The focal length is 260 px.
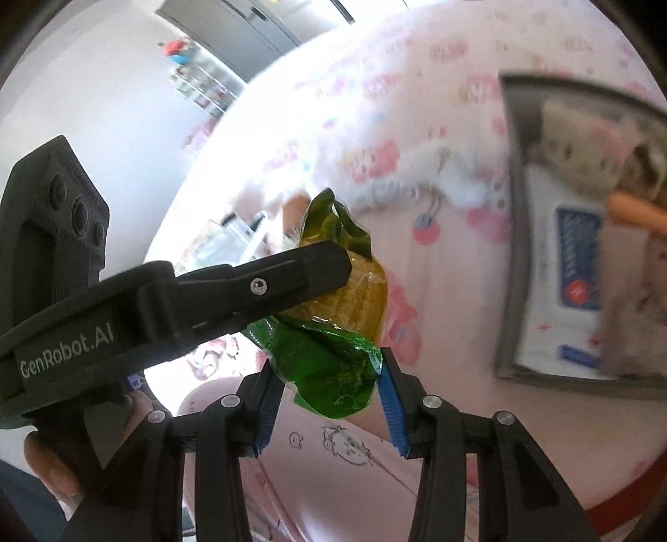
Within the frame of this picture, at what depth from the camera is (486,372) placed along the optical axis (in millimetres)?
152

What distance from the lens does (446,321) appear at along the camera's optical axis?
0.179 m

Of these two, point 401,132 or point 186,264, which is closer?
point 401,132

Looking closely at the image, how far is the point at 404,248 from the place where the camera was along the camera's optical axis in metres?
0.220

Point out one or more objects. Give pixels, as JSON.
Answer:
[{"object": "wipes pack", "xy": [563, 292]}]

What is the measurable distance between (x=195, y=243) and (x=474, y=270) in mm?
346

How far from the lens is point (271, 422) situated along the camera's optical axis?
80 mm

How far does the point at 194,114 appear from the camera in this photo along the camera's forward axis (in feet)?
5.533

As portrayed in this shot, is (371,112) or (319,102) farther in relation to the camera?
(319,102)

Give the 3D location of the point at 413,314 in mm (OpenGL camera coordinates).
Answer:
(65, -24, -196)

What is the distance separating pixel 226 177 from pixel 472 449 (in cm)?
60.3

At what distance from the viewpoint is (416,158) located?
24.3cm

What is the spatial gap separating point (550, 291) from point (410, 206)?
0.487ft

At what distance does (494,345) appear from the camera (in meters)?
0.154

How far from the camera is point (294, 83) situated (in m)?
0.561

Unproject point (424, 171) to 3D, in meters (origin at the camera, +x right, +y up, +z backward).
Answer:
(0.095, 0.116, -0.232)

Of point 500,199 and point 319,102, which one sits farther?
point 319,102

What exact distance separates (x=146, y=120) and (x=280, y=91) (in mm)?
1755
